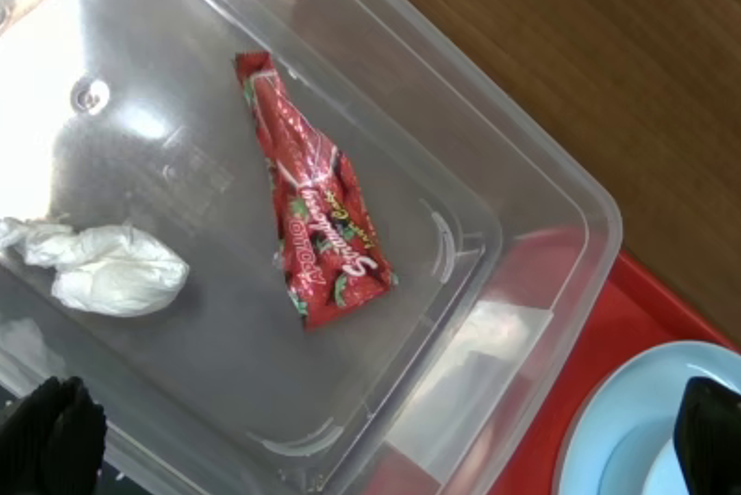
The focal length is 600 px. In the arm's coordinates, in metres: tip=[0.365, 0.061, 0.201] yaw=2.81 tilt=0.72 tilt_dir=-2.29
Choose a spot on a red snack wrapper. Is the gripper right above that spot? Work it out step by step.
Red snack wrapper: pixel (338, 269)
Spot straight below the gripper: (252, 349)
Gap right in the image ≈ 0.039 m
Gap up in the image ≈ 0.039 m
Image right, in the arm's axes = (cos(yaw), sin(yaw)) = (cos(2.81), sin(2.81)) = (-0.946, 0.326)
Image up, in the arm's axes = (-sin(yaw), cos(yaw)) = (-0.326, -0.946)
Move = gap right × image right + gap up × image up = 0.039 × (-0.946, 0.326) + 0.039 × (-0.326, -0.946) = (-0.050, -0.024) m
New position = tip + move = (0.365, 0.061) + (-0.050, -0.024) = (0.315, 0.037) m
Distance to move = √((-0.050)² + (-0.024)²) = 0.055 m
Lined up (within 0.02 m)? 0.055 ≥ 0.02, so no
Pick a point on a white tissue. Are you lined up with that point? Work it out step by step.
White tissue: pixel (119, 271)
Spot straight below the gripper: (252, 349)
Gap right in the image ≈ -0.058 m
Gap up in the image ≈ 0.033 m
Image right, in the arm's axes = (cos(yaw), sin(yaw)) = (cos(2.81), sin(2.81)) = (-0.946, 0.326)
Image up, in the arm's axes = (-sin(yaw), cos(yaw)) = (-0.326, -0.946)
Move = gap right × image right + gap up × image up = -0.058 × (-0.946, 0.326) + 0.033 × (-0.326, -0.946) = (0.044, -0.050) m
New position = tip + move = (0.365, 0.061) + (0.044, -0.050) = (0.409, 0.011) m
Distance to move = √(0.044² + (-0.050)²) = 0.067 m
Lined up (within 0.02 m)? 0.067 ≥ 0.02, so no
